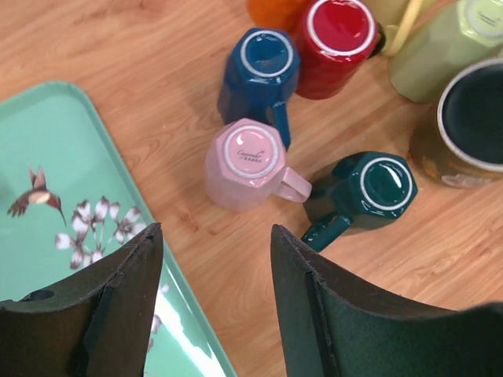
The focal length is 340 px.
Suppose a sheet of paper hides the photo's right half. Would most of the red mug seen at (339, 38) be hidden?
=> yes
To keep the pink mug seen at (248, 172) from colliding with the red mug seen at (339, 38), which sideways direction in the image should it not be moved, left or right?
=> right
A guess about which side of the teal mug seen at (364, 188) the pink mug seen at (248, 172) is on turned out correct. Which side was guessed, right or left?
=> left
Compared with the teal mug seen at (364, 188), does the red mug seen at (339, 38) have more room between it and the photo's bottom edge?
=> yes
